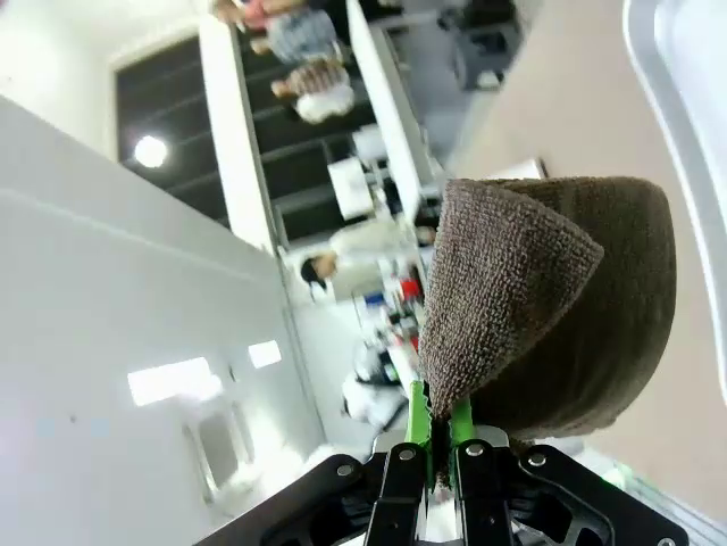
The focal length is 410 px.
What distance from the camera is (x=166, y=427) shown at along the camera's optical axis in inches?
89.87

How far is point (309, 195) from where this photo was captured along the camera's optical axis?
5.98 metres

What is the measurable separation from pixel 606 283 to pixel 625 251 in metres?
0.01

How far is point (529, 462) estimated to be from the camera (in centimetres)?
9.2

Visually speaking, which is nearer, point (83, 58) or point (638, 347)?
point (638, 347)

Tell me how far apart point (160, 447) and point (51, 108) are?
12.045ft

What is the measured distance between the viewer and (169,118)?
5393mm

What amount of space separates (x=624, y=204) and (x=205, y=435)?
9.999 feet

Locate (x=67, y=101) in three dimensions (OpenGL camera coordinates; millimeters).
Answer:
(-3276, 2072, -3550)

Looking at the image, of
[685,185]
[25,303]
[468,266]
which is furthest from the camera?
[25,303]

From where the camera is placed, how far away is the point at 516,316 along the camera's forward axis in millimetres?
113

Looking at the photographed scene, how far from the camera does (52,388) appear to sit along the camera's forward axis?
1459 mm

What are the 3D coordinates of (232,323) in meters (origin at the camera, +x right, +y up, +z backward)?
(-1.186, -0.363, -3.806)

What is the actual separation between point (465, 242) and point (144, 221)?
9.992ft

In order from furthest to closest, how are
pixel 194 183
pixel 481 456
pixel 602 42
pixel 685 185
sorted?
pixel 194 183 > pixel 602 42 > pixel 685 185 > pixel 481 456

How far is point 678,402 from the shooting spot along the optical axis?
0.33m

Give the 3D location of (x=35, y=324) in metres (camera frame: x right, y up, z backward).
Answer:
(-1.437, -0.176, -1.457)

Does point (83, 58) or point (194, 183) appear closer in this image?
point (83, 58)

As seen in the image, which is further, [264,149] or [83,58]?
[264,149]

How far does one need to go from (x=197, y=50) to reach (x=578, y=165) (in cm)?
640.6

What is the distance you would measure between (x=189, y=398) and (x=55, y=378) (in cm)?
124.6

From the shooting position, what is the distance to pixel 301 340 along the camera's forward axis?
19.052 ft

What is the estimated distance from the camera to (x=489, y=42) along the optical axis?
1.72 metres
